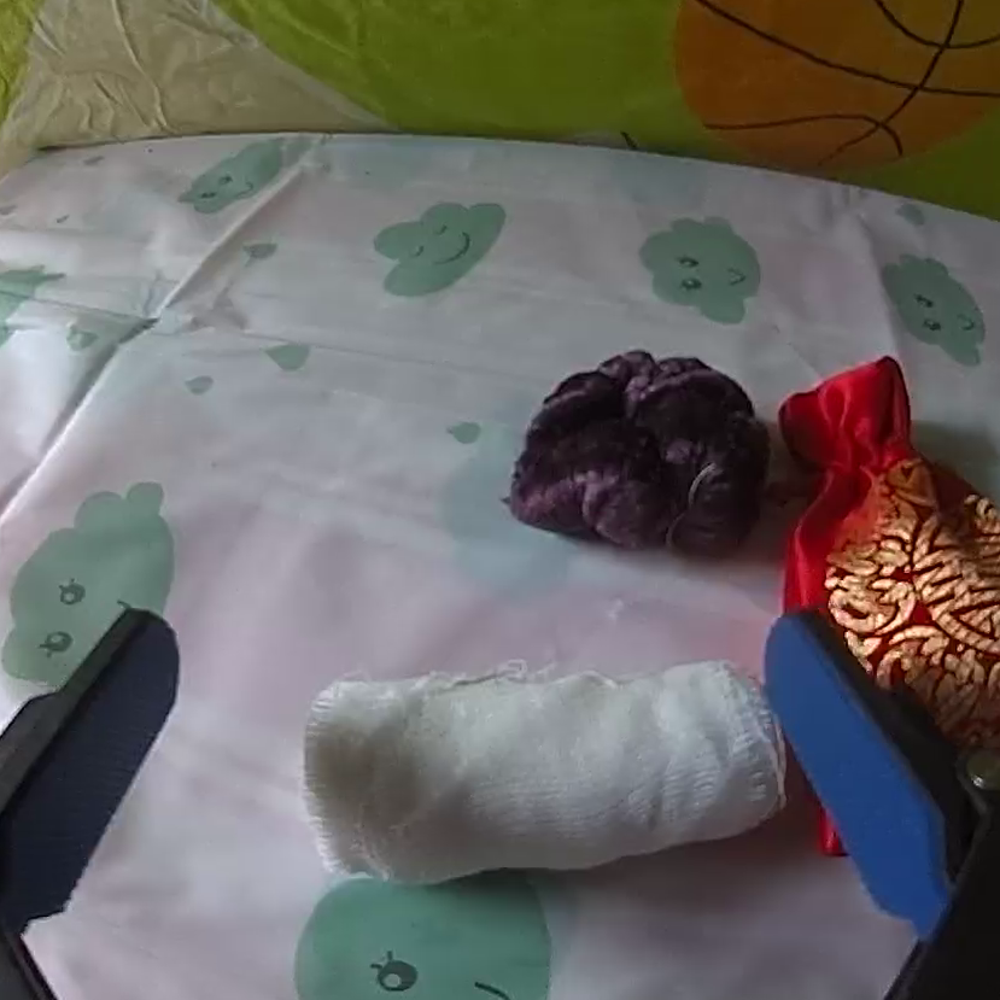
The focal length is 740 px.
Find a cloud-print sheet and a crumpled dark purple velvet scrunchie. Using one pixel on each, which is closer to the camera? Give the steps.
Cloud-print sheet: pixel (275, 431), depth ≈ 20.4 cm
Crumpled dark purple velvet scrunchie: pixel (643, 467), depth ≈ 14.8 cm
Compare the depths: 14.8 < 20.4
Closer to the camera: crumpled dark purple velvet scrunchie
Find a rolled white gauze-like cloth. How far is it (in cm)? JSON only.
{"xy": [541, 768], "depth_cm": 10.4}
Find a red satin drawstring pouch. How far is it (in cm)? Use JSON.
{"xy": [939, 612], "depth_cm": 11.6}
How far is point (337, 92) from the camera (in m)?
0.311
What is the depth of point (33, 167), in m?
0.373
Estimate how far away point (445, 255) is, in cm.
26.8
